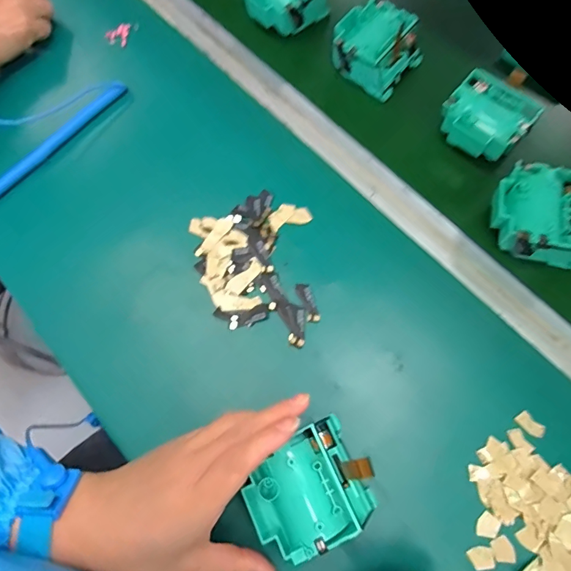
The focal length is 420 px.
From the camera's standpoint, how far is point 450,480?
31.8cm

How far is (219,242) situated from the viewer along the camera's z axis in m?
0.382

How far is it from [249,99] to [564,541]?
0.461 m

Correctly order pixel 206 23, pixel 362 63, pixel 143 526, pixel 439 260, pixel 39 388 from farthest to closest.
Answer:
1. pixel 39 388
2. pixel 206 23
3. pixel 362 63
4. pixel 439 260
5. pixel 143 526

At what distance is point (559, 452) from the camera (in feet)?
1.048

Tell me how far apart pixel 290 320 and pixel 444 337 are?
13.5cm

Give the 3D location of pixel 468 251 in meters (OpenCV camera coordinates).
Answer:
(0.163, -0.030, 0.377)

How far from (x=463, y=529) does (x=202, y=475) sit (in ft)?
0.642

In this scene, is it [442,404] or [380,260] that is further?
[380,260]

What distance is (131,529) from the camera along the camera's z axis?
26.0cm

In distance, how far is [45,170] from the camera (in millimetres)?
424

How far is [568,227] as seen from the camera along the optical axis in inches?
13.60

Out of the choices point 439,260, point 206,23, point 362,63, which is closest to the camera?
point 439,260

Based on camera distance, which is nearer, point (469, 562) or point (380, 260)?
point (469, 562)

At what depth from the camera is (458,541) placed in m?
0.308

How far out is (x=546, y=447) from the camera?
0.321m

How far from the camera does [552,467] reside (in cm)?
31.6

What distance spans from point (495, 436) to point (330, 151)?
0.287 m

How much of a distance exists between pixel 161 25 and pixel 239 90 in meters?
0.135

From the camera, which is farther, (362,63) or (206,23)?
(206,23)

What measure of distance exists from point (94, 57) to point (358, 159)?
1.055 feet

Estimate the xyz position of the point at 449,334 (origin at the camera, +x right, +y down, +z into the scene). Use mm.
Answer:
(142, 43, 367)

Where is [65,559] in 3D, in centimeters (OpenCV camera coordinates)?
(-13.6, 16.9, 26.2)
